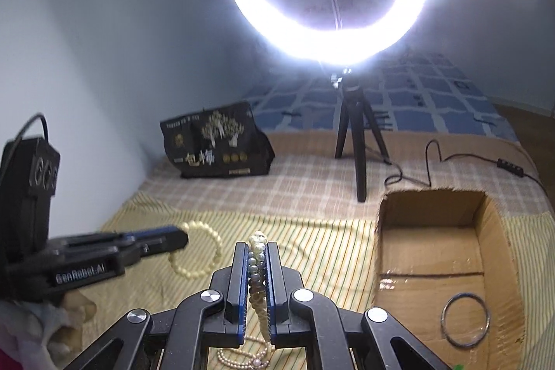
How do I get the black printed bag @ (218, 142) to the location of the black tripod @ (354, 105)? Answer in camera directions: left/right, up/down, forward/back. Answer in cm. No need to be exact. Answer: right by 22, up by 3, back by 16
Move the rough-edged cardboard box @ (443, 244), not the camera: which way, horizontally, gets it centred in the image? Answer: left
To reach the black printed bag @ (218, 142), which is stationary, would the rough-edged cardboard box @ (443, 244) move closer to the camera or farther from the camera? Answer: farther
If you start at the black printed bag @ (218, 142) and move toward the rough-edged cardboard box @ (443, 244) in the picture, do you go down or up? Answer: down
